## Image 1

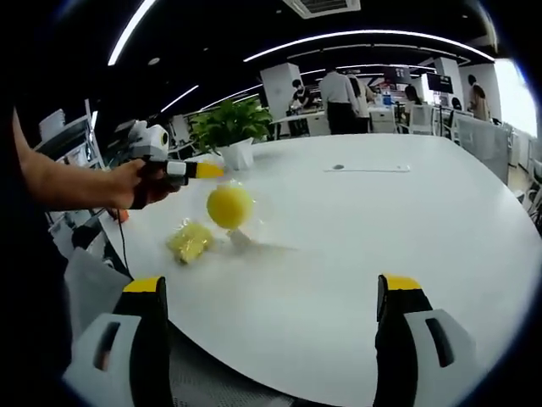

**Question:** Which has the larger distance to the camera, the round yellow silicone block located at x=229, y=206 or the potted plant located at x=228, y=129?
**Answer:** The potted plant.

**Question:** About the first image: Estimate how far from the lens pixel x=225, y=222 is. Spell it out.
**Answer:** Thirty centimetres.

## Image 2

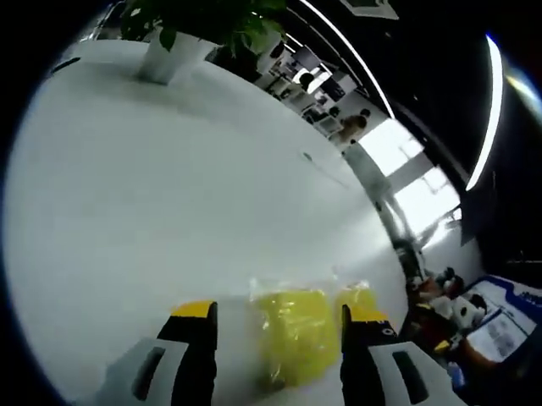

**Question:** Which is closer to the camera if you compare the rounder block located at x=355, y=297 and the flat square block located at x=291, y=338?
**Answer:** The flat square block.

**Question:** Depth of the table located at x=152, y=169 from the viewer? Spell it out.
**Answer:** Fifteen centimetres.

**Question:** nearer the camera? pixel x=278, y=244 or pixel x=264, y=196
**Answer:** Pixel x=278, y=244.

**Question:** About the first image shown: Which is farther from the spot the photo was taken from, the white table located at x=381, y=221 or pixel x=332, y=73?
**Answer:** Pixel x=332, y=73.

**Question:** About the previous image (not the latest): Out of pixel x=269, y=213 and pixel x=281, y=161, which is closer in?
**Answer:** Pixel x=269, y=213.

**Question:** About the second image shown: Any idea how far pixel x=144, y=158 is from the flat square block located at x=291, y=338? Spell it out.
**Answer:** Twenty-three centimetres.

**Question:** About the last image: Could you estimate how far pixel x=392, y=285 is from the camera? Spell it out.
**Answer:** Fifty-one centimetres.

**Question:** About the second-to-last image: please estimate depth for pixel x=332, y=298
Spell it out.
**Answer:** Twenty centimetres.

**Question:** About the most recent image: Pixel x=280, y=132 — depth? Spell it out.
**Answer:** Forty-nine centimetres.

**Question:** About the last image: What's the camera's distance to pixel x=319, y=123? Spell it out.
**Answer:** Two hundred eighty centimetres.

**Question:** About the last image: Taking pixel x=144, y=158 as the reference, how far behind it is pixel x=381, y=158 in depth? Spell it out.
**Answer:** Four hundred twenty-two centimetres.

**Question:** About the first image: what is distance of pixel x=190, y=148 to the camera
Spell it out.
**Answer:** Five hundred sixteen centimetres.

